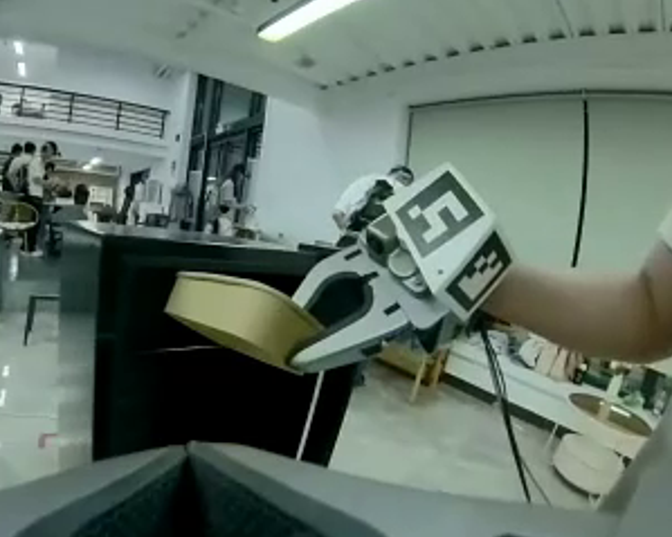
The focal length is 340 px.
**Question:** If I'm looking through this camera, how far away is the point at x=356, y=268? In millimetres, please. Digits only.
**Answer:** 314

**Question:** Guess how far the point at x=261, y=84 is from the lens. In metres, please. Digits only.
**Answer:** 3.673

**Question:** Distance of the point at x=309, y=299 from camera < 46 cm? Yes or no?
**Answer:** Yes

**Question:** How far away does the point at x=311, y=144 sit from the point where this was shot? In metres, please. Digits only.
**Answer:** 4.409

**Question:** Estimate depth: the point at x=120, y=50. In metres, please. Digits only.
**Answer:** 2.649

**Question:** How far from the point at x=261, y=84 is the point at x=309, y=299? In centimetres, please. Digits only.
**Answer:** 405.7

